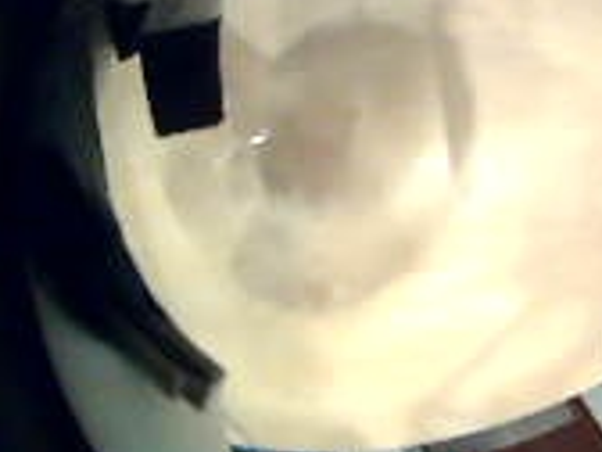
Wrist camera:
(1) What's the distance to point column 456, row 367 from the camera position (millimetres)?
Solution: Its depth is about 219 mm.
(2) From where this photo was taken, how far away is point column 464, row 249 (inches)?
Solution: Roughly 6.9 in.
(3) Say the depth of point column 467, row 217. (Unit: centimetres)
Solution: Roughly 16.7 cm.
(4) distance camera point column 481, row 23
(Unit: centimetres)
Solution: It's 12.4 cm away.
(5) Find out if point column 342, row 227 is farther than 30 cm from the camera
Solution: No.
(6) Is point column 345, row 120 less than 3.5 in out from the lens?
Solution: No.
